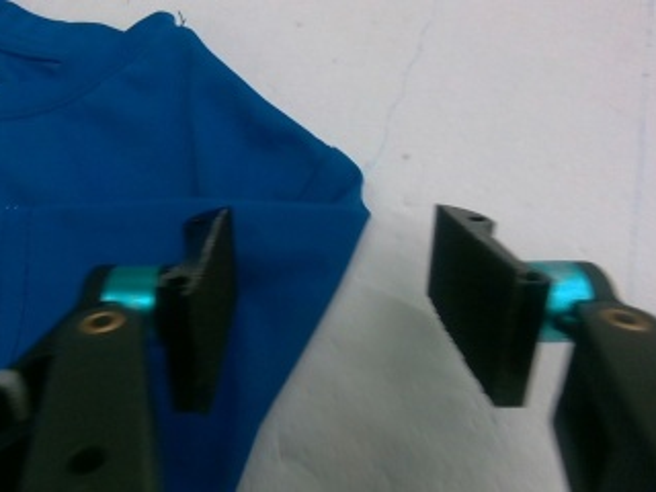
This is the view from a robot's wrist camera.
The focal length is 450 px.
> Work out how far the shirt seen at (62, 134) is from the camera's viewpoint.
12.8 cm
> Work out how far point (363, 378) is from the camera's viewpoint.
10.4 cm
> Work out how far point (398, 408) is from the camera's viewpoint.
10.2 cm
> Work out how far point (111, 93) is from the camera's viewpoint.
13.2 cm
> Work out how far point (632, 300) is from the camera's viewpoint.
11.6 cm
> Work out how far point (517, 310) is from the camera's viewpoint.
7.3 cm
